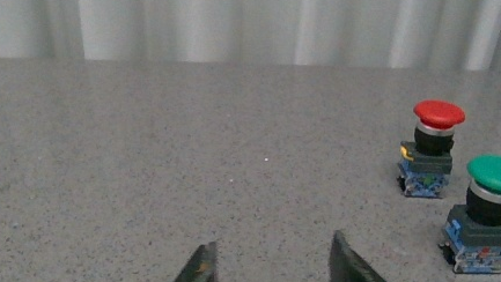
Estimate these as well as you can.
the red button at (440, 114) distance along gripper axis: 0.240 m
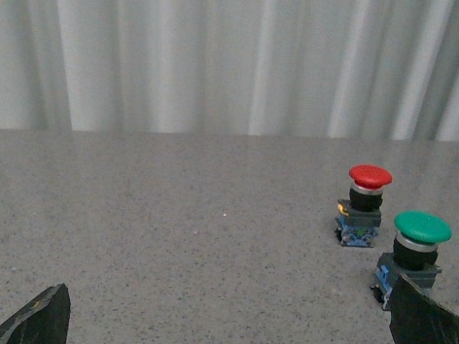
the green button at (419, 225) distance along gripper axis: 0.157 m
